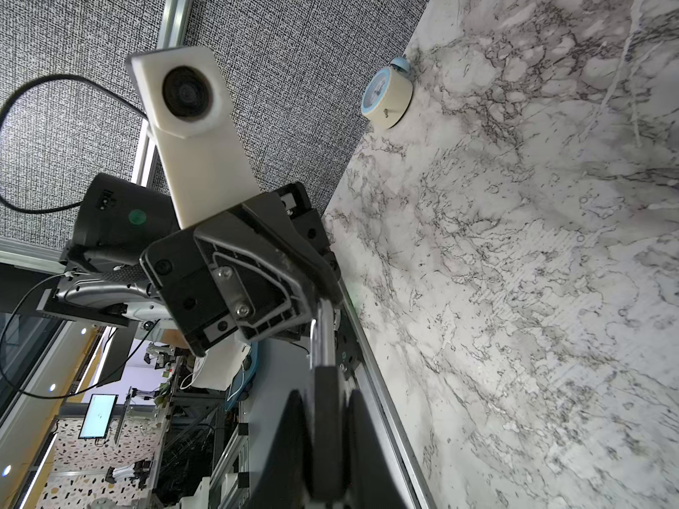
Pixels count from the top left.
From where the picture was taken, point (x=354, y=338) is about 17.7 in away.
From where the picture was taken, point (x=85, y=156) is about 21.4 in away.
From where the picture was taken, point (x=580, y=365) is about 8.5 in away.
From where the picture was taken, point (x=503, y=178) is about 12.0 in away.
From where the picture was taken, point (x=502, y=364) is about 10.3 in away.
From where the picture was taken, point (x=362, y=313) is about 18.1 in away.
